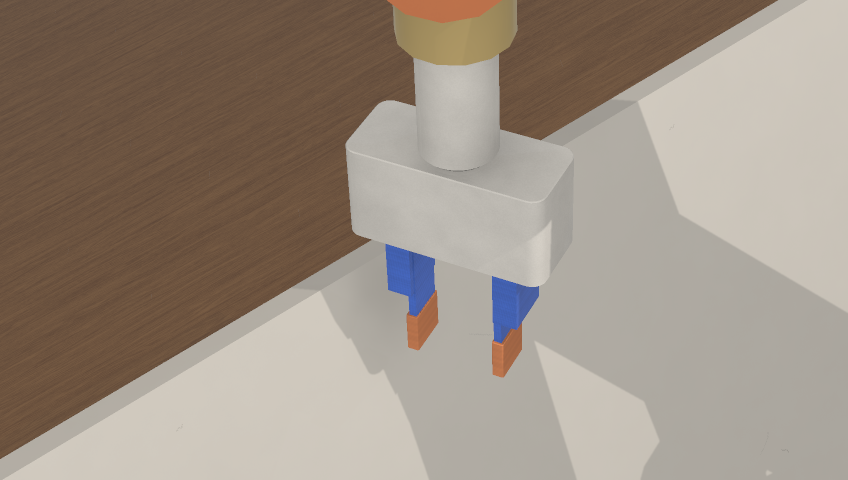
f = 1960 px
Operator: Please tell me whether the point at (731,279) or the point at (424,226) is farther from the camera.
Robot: The point at (731,279) is the more distant one.
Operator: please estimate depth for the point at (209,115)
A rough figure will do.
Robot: Depth: 362 centimeters.
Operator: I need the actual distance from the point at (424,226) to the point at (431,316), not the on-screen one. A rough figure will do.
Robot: Just about 10 centimeters.
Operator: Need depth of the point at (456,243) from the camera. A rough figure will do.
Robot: Around 104 centimeters.
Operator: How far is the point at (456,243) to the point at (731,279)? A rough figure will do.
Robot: I'd say 34 centimeters.
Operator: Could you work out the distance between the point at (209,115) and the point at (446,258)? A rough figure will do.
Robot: About 261 centimeters, straight-line.
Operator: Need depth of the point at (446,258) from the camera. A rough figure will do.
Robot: It's 105 centimeters away.
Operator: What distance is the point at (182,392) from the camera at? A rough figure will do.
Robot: 108 centimeters from the camera.
